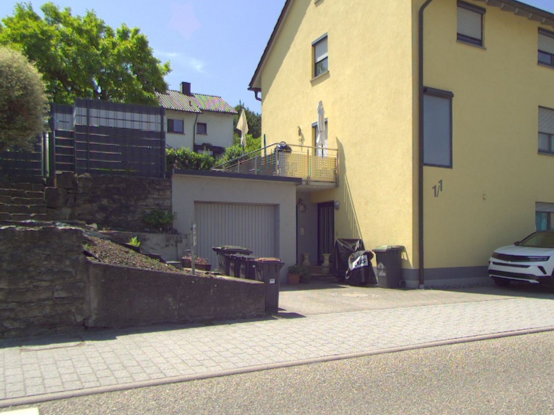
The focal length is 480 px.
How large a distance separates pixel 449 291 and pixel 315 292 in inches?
126

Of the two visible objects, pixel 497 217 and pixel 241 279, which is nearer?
pixel 241 279

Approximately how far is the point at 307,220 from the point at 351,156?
2.98m

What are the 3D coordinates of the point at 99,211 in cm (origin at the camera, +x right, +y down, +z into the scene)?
(-411, 11, 1107)

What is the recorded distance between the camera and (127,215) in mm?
11342

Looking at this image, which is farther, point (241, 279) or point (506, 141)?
point (506, 141)

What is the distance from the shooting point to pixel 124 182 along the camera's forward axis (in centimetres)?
1145

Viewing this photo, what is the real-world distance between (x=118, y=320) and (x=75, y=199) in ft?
17.0

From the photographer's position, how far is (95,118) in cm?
1165

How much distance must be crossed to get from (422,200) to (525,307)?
4.07 meters

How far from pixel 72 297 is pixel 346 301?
5076mm

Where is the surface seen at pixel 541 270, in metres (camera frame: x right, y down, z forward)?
(6.39, 1.48, 11.46)

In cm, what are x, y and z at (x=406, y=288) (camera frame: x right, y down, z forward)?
(315, 190, 1146)

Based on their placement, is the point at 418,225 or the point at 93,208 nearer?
the point at 93,208

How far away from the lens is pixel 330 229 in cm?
1515

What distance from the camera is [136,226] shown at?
450 inches

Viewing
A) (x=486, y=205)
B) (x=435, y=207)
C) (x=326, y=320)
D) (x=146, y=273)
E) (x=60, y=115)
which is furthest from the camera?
(x=486, y=205)

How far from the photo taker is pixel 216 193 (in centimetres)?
1242

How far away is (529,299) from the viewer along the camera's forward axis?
9.99 metres

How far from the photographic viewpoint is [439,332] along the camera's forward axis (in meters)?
6.91

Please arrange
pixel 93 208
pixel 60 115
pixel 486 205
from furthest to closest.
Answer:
pixel 486 205 → pixel 60 115 → pixel 93 208

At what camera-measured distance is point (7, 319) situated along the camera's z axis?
19.4 feet

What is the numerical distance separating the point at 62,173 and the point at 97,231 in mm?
2436
